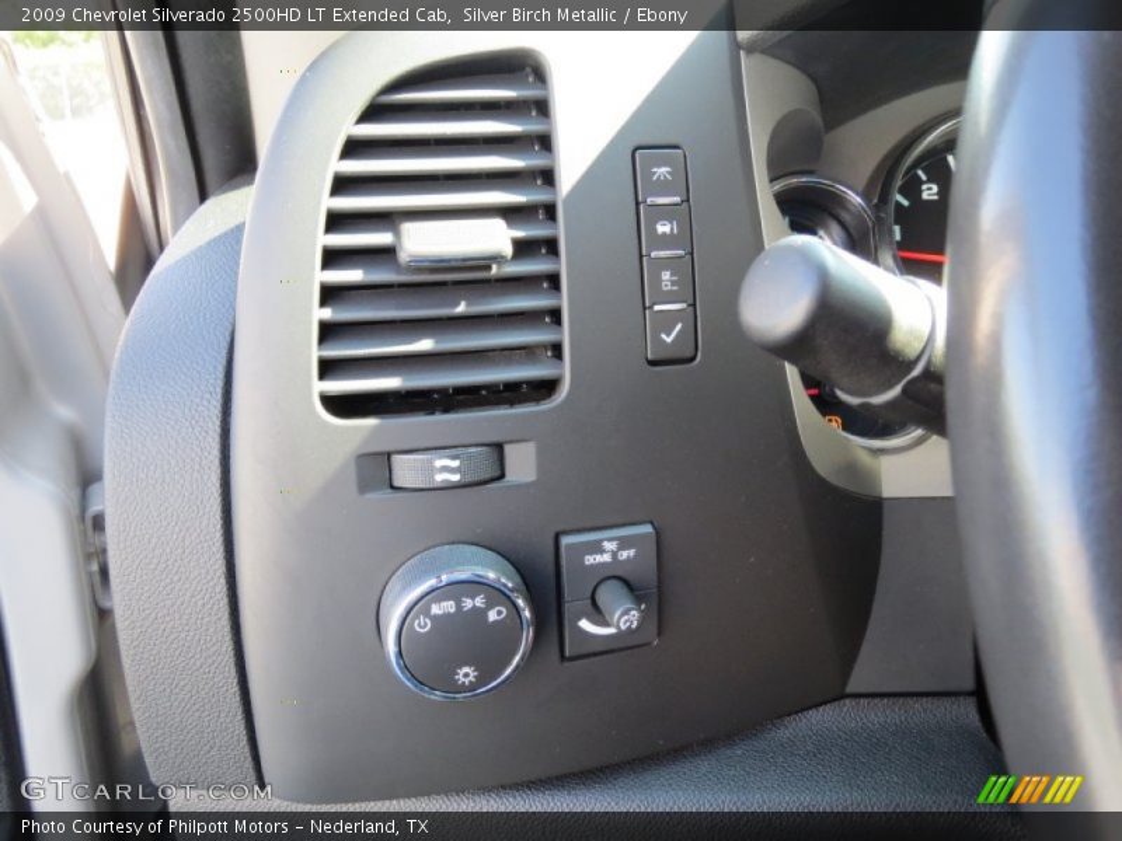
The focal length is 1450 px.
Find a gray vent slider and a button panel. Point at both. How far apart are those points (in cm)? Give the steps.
Gray vent slider: at (453, 241), depth: about 56.7 cm
Button panel: at (665, 257), depth: about 59.8 cm
Difference across the image: about 8.5 cm
Depth difference = 59.8 - 56.7 = 3.1 cm
Total distance = sqrt(difference across the image^2 + depth difference^2) = sqrt(8.5^2 + 3.1^2) = 9.0 cm
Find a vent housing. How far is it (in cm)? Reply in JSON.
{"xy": [452, 302], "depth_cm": 57.8}
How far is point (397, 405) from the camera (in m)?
0.58
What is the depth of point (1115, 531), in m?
0.41
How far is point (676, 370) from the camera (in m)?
0.60
